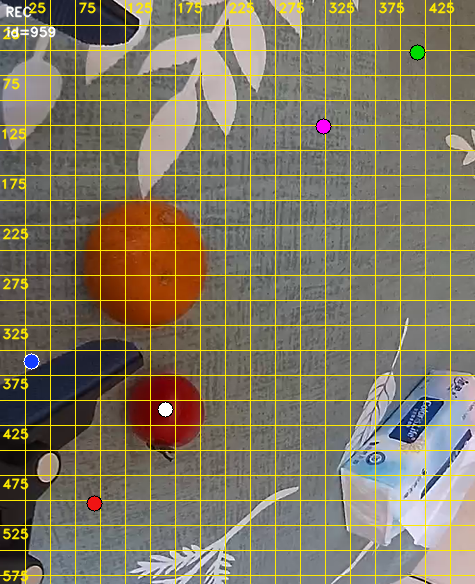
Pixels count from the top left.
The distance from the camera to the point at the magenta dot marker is 18.6 cm.
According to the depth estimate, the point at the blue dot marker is 13.4 cm from the camera.
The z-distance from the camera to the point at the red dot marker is 16.2 cm.
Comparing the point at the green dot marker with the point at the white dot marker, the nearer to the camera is the point at the white dot marker.
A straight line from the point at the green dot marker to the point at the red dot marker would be 29.9 cm long.
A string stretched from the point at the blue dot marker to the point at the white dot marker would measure 4.9 cm.
